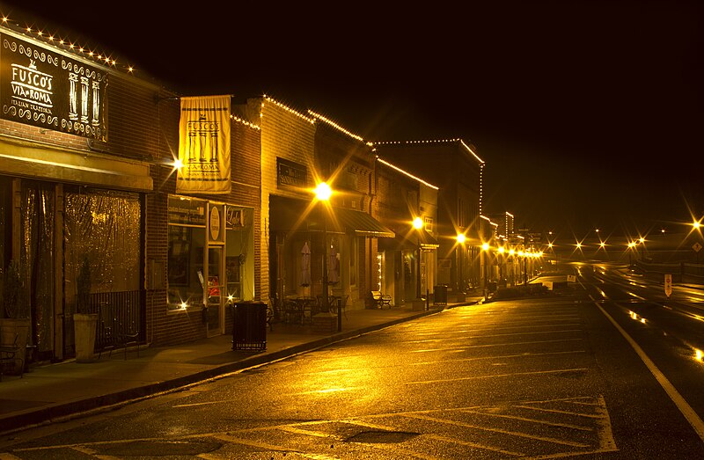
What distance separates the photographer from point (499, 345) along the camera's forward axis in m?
17.2

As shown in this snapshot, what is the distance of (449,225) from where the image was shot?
55375 millimetres

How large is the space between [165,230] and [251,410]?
323 inches

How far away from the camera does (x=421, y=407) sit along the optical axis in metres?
9.66

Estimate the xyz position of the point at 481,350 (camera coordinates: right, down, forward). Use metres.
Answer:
(2.72, 2.53, 16.20)

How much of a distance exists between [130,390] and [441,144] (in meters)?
48.0

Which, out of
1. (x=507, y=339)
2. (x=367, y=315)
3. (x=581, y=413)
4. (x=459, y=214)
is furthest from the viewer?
(x=459, y=214)

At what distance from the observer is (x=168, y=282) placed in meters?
17.4

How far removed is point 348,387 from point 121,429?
3.66m

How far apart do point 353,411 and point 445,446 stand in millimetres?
2127

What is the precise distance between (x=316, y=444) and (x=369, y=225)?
21.3 meters

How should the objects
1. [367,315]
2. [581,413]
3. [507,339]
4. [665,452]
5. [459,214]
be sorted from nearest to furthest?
1. [665,452]
2. [581,413]
3. [507,339]
4. [367,315]
5. [459,214]

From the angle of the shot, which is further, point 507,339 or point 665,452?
point 507,339

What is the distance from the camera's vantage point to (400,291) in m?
37.4

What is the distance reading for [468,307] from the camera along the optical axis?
3638 centimetres

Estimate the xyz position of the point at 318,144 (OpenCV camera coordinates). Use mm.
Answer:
(-1173, -2954, 26734)

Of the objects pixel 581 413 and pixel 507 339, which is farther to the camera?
pixel 507 339

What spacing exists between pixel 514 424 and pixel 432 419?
93cm

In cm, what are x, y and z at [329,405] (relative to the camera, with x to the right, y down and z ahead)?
(-29, 224, 983)

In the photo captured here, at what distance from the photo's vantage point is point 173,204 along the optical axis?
691 inches

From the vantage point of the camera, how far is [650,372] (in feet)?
41.2

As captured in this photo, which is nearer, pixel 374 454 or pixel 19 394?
pixel 374 454

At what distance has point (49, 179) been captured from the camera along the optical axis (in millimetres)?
13438
